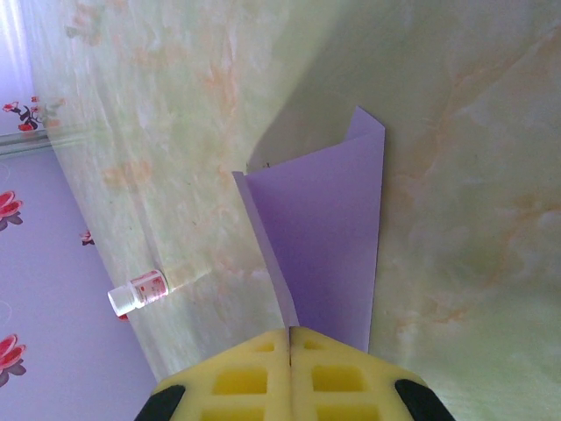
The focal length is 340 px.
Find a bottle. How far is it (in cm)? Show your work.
Location: (146, 288)
Edge pixels: (133, 280), (144, 305)
Size in pixels = sqrt((144 - 133)**2 + (305 - 280)**2) = 27 px
Actual size ~ 2.7 cm
Distance = focal length * actual size / size in pixels = 340 * 2.7 / 27 = 34.0 cm
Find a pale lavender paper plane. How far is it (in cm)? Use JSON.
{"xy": [312, 205], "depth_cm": 12.1}
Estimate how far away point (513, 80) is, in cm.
7.7
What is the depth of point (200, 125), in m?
0.19
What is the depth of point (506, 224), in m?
0.09
